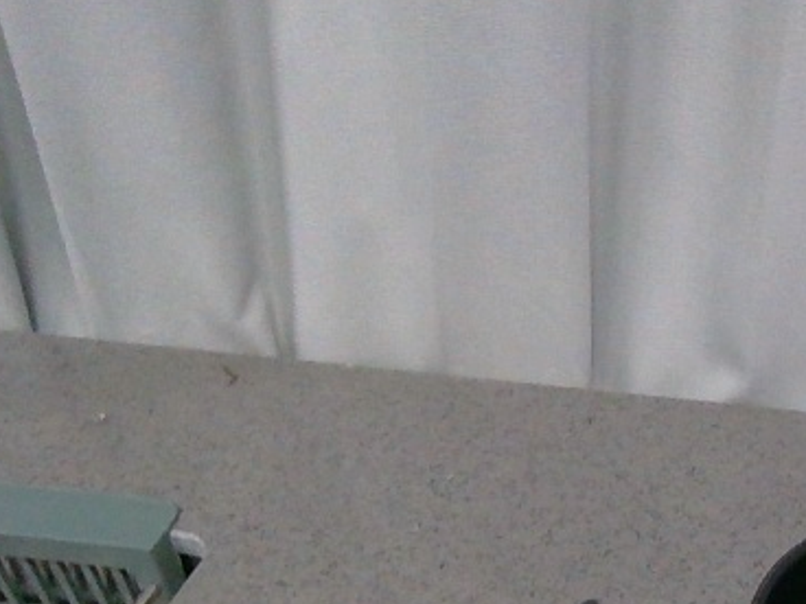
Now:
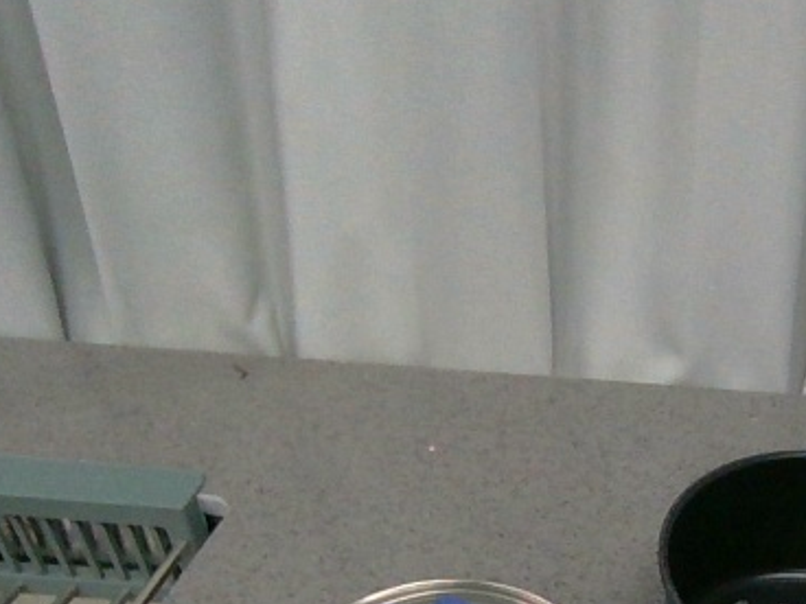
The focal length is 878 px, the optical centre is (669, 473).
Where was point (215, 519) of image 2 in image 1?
[192, 561]
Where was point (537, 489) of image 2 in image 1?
[574, 533]
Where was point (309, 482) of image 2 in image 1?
[304, 518]
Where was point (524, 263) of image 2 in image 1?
[563, 260]
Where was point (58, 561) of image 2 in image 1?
[6, 599]
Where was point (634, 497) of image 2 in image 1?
[689, 547]
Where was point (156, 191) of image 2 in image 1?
[132, 164]
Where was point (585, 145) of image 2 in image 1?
[641, 121]
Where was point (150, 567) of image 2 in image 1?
out of view
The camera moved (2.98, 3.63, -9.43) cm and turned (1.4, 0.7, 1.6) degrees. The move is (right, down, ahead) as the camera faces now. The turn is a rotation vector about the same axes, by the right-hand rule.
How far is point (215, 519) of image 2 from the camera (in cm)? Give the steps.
In image 1: (192, 561)
Lens distortion: small
Corrected for the turn = (192, 561) rotated by (-1.4, -0.7, -1.6) degrees = (180, 597)
Parallax in y = 597 - 519 = 78 px
Pixels from centre = 597 - 473 = 124 px
Depth = (focal length * move down - pixels from centre * move ahead) / parallax = (878 * 3.63 - 124 * (-9.43)) / 78 = (3187.14 - (-1169.32)) / 78 = 4356.46 / 78 = 55.9 cm
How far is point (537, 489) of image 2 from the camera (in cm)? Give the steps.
In image 1: (574, 533)
Lens distortion: small
Corrected for the turn = (574, 533) rotated by (-1.4, -0.7, -1.6) degrees = (565, 557)
Parallax in y = 557 - 489 = 68 px
Pixels from centre = 557 - 473 = 84 px
Depth = (focal length * move down - pixels from centre * move ahead) / parallax = (878 * 3.63 - 84 * (-9.43)) / 68 = (3187.14 - (-792.12)) / 68 = 3979.26 / 68 = 58.5 cm
